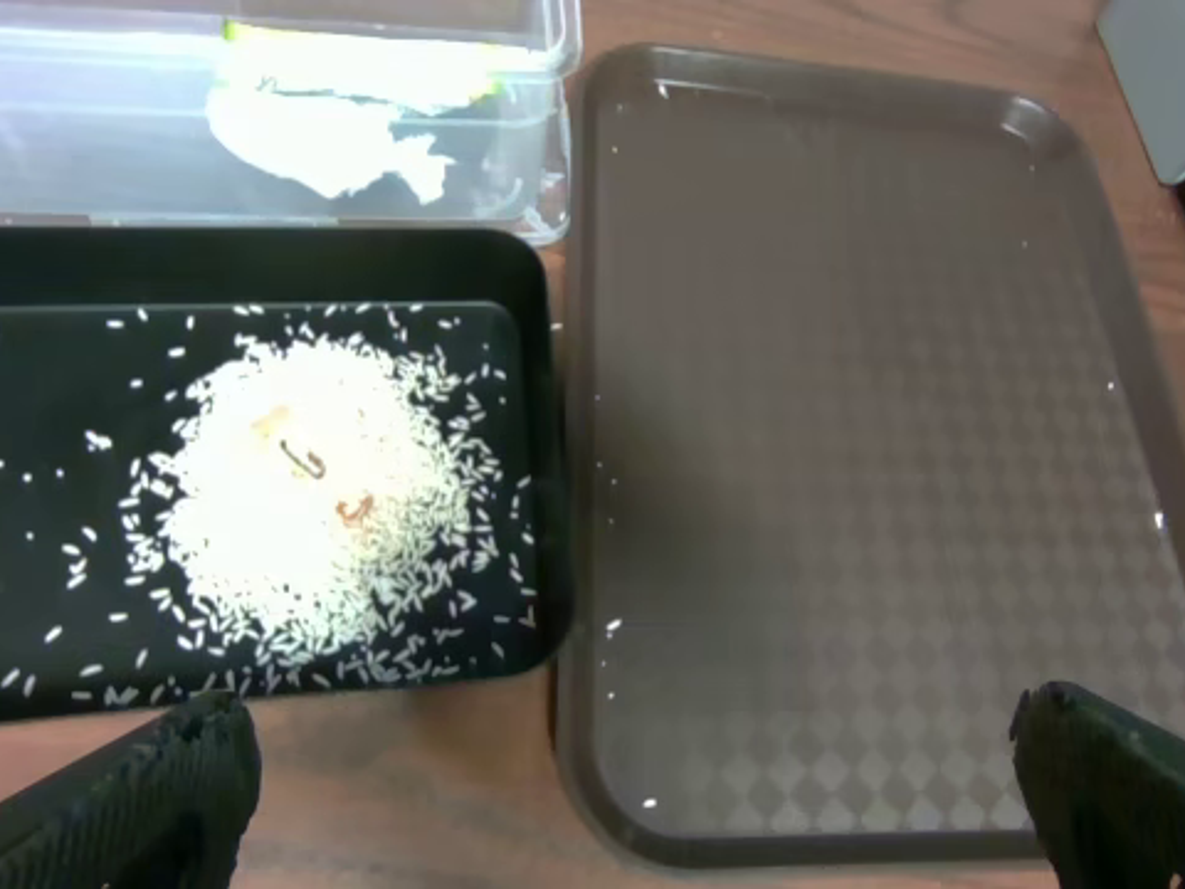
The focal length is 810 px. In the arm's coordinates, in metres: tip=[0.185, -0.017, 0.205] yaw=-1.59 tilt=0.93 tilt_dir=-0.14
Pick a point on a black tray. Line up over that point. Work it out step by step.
Black tray: at (897, 529)
Going straight down, the gripper lands at: (523, 805)
Error right in the image: about 0.155 m
Error up in the image: about 0.113 m
Image right, in the arm's axes = (cos(yaw), sin(yaw)) = (cos(-1.59), sin(-1.59)) = (-0.019, -1.000)
Image up, in the arm's axes = (-sin(yaw), cos(yaw)) = (1.000, -0.019)
Move = error right * image right + error up * image up = 0.155 * (-0.019, -1.000) + 0.113 * (1.000, -0.019) = (0.110, -0.157) m
New position = tip + move = (0.185, -0.017) + (0.110, -0.157) = (0.295, -0.174) m
Distance to move = sqrt(0.110^2 + (-0.157)^2) = 0.192 m
Lined up before moving (within 0.02 m)? 0.192 >= 0.02, so no
